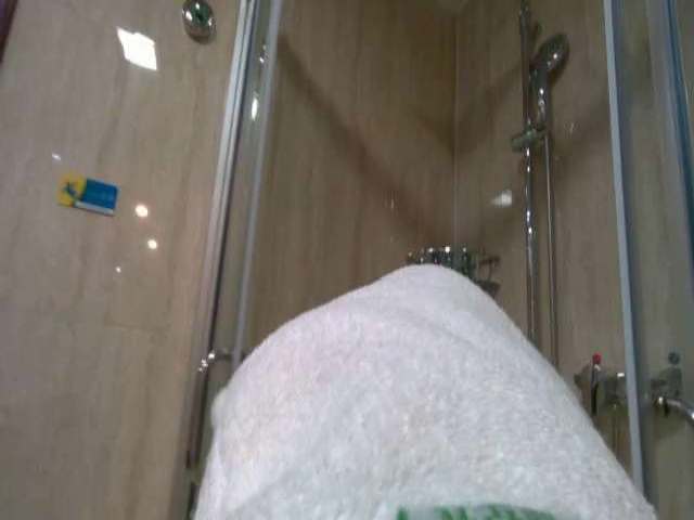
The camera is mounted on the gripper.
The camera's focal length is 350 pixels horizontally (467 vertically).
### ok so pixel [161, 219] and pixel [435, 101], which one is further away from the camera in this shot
Pixel [435, 101] is more distant.

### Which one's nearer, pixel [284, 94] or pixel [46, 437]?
Pixel [46, 437] is closest.

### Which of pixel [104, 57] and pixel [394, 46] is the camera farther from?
Pixel [394, 46] sits farther back.

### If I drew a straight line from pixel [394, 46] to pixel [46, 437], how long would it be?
They're about 1361 mm apart.

